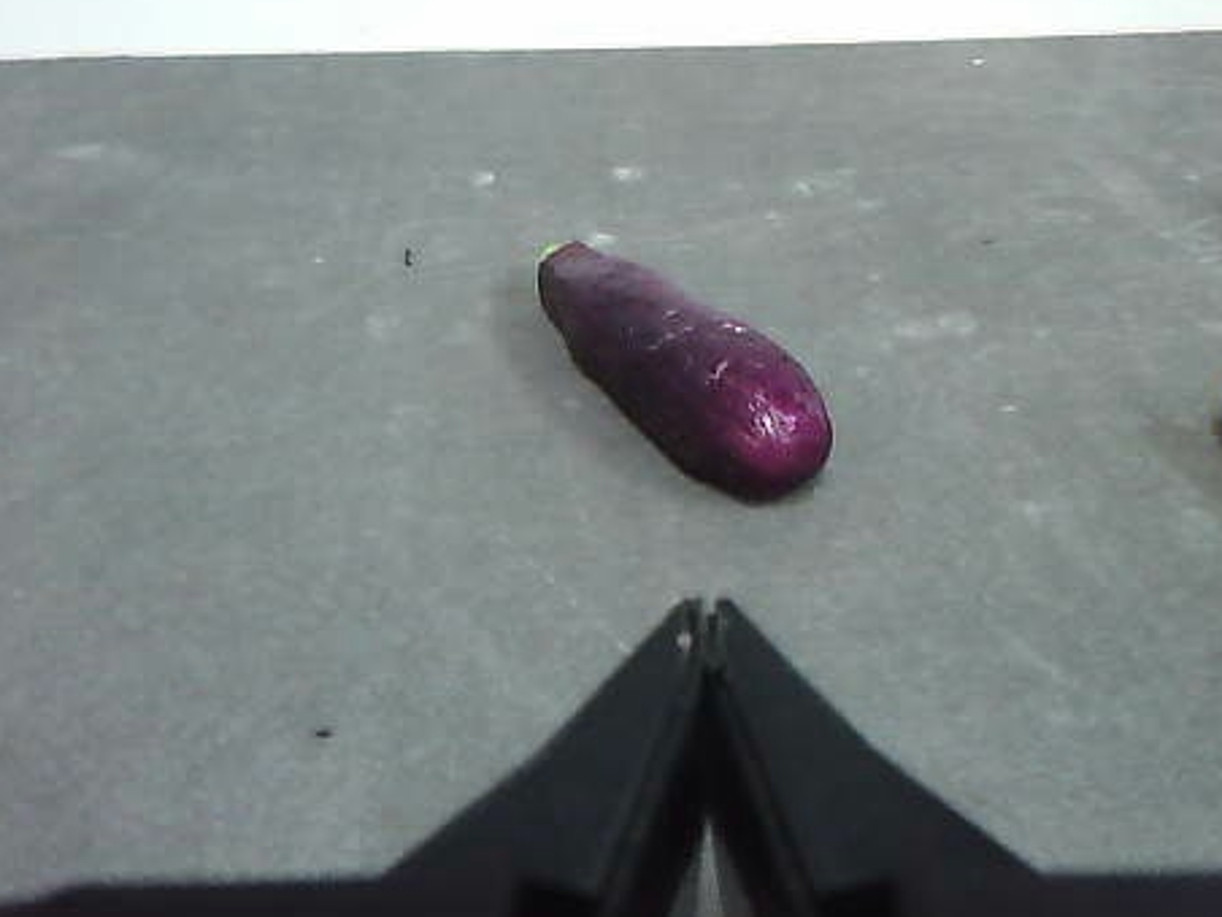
Tell me how wide the purple eggplant near (685,374) is.
=> 42 millimeters
